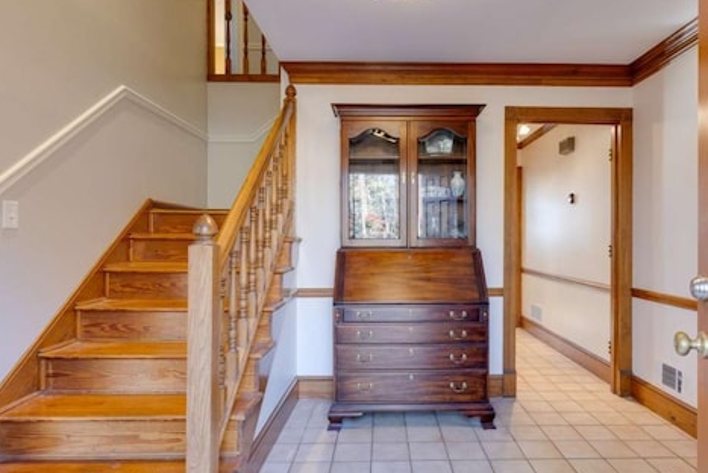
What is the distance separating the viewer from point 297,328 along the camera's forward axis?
10.8 ft

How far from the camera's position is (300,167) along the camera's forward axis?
3.28 meters

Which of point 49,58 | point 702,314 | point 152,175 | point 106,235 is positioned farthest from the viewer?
point 152,175

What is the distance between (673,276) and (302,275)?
2475 mm

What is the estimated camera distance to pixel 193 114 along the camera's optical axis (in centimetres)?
404

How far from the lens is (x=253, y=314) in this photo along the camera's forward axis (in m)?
2.21

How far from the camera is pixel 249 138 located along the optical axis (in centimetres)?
427

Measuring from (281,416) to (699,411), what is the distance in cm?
231

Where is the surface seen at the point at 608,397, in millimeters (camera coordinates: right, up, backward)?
(1868, -1183, -3057)

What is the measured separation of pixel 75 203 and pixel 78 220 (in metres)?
0.09

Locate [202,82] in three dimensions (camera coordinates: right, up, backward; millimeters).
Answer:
(-1365, 1405, -4239)

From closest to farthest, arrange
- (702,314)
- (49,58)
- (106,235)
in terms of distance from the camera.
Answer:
(702,314), (49,58), (106,235)

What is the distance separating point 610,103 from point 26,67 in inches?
140

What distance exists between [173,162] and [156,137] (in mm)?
305

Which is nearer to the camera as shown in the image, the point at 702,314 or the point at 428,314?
the point at 702,314

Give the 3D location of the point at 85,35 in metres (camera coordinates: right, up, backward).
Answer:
(-1.49, 1.13, -2.67)

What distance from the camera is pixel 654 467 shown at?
2134 mm

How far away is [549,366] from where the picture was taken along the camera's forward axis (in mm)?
3876

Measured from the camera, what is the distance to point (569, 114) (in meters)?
3.15

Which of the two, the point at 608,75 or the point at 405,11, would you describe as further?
the point at 608,75

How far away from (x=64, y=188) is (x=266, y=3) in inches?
56.6

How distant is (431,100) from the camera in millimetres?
3222
